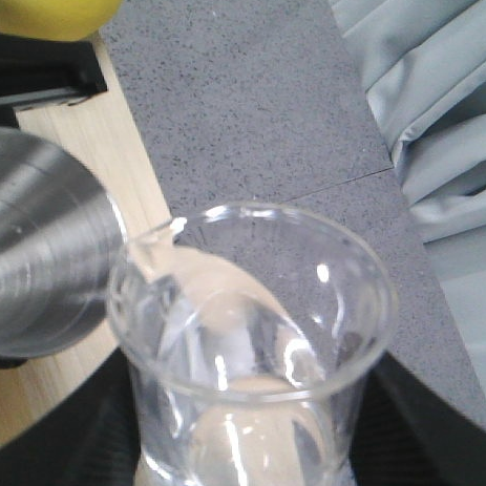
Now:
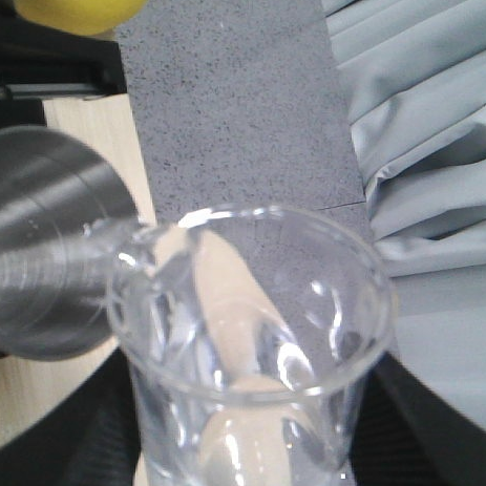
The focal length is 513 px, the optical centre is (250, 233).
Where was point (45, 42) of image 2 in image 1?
[9, 49]
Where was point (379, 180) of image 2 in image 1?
[404, 143]
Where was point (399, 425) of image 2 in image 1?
on the gripper
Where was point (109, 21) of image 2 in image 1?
[88, 24]
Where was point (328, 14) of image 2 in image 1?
out of view
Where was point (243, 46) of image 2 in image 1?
[239, 31]
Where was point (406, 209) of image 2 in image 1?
[437, 168]
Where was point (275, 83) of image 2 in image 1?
[279, 62]
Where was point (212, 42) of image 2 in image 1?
[206, 31]
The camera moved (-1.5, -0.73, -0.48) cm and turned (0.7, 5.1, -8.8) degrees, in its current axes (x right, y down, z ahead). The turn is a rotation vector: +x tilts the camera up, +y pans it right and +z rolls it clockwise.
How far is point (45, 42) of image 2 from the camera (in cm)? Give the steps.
Same point in image 1: (9, 49)
Lens distortion: small
Corrected for the turn = (9, 49) rotated by (-0.7, -5.1, 8.8) degrees = (-15, 8)
Shift in x = -15 - 45 = -60 px
Pixels from centre = -15 - 250 = -265 px
Depth = (focal length * move right - pixels from centre * move ahead) / shift = (513 * (-1.5) - (-265) * (-0.48)) / (-60) = (-769.5 - 127.2) / (-60) = -896.7 / (-60) = 14.9 cm
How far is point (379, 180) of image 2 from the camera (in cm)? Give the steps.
Same point in image 1: (404, 143)
Lens distortion: small
Corrected for the turn = (404, 143) rotated by (-0.7, -5.1, 8.8) degrees = (366, 172)
Shift in x = 366 - 379 = -13 px
Pixels from centre = 366 - 250 = 116 px
Depth = (focal length * move right - pixels from centre * move ahead) / shift = (513 * (-1.5) - 116 * (-0.48)) / (-13) = (-769.5 - (-55.68)) / (-13) = -713.82 / (-13) = 54.9 cm
